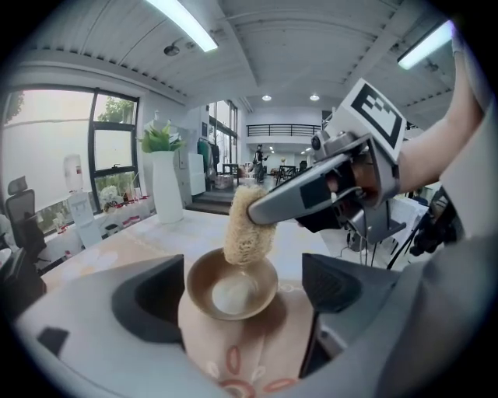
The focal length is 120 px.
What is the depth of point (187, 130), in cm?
228.3
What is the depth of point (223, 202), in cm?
261.6
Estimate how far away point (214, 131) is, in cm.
448.8
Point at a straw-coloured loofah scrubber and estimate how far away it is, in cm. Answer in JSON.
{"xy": [250, 226], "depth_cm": 12.6}
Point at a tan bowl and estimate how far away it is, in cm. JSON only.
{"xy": [233, 286], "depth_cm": 15.0}
